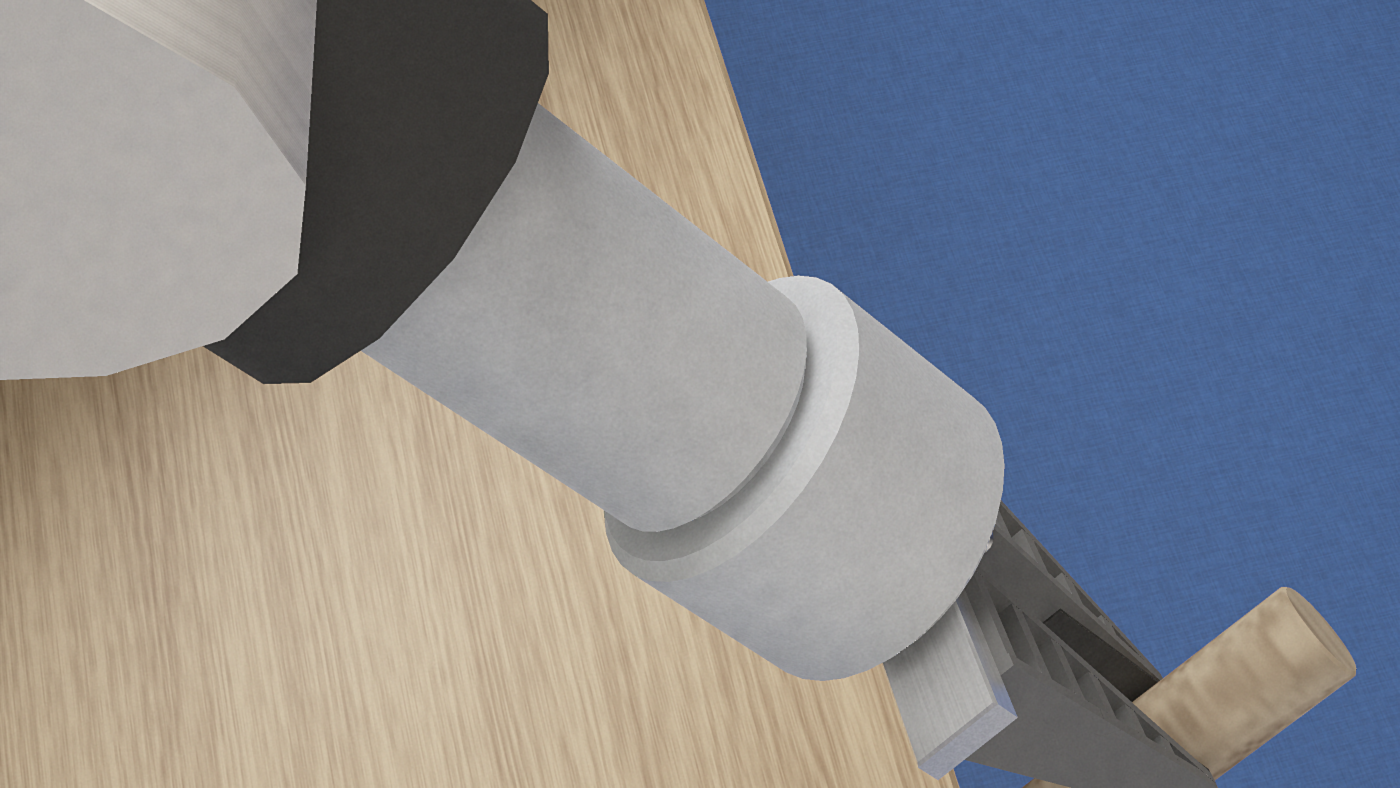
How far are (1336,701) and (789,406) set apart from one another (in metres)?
1.054

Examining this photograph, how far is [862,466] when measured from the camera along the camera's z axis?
12.60 inches

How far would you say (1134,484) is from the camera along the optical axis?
4.439 ft

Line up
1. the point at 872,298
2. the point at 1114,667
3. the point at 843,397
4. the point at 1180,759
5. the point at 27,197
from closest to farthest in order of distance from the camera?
the point at 27,197 → the point at 843,397 → the point at 1180,759 → the point at 1114,667 → the point at 872,298

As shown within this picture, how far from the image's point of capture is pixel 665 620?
53.7 cm

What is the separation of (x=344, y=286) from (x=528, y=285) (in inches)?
1.20

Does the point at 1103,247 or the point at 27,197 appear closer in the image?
the point at 27,197

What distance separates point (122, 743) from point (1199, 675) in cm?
27.5

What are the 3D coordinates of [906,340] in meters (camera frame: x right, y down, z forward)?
(0.141, -0.037, 1.404)

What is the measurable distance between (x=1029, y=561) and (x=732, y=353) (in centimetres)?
10.1

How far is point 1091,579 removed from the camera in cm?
132.0

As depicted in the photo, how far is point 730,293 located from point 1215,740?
147mm

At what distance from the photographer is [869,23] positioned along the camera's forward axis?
5.035 feet

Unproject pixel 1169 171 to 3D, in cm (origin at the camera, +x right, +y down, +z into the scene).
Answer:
(33.7, -16.0, 147.2)

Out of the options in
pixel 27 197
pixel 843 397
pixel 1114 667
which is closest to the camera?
pixel 27 197

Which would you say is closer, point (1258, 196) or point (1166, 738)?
point (1166, 738)

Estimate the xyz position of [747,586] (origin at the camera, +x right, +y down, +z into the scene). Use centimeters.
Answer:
(0.8, 3.1, 32.5)

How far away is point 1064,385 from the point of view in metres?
1.388

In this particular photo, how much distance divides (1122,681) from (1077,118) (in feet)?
3.712

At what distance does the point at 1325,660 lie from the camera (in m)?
0.385

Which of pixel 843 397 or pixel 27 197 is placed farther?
pixel 843 397

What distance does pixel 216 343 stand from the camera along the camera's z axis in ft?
0.947

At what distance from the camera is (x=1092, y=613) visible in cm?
40.2
